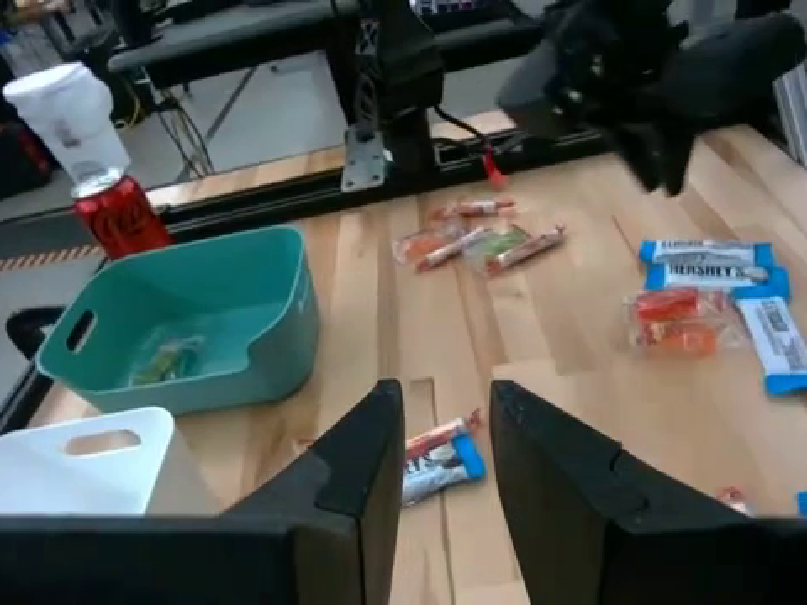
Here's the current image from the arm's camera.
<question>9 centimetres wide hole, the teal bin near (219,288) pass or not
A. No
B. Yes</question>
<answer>A</answer>
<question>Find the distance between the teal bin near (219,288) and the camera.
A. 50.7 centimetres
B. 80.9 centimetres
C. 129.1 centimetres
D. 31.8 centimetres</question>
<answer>A</answer>
